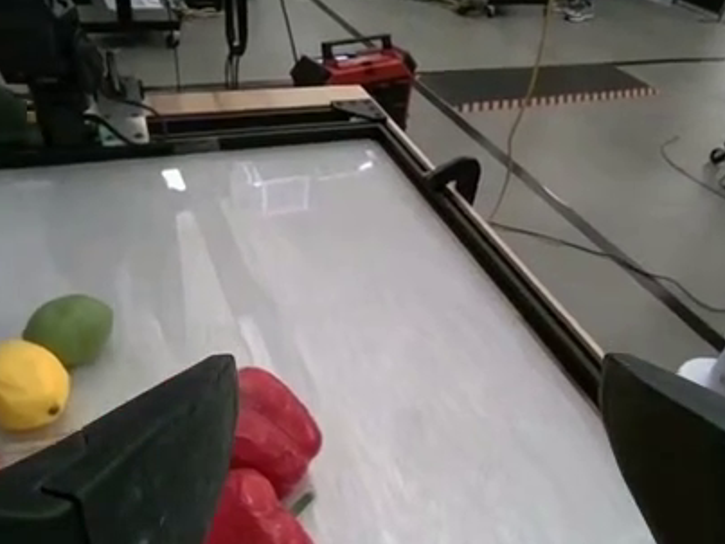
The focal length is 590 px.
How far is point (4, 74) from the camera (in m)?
0.572
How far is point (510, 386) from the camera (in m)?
0.474
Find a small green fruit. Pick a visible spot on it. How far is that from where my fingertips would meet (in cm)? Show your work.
Where the fingertips would meet: pixel (418, 384), depth ≈ 10.9 cm
Small green fruit: pixel (71, 330), depth ≈ 41.7 cm
Ahead = object depth - fingertip depth = 41.7 - 10.9 = 30.8 cm
Right of the fingertips ≈ -21.8 cm
Down from the fingertips ≈ 1.5 cm
Total distance = sqrt(ahead^2 + right^2 + down^2) = sqrt(30.8^2 + (-21.8)^2 + 1.5^2) = 37.8 cm
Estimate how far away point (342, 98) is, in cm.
88.0
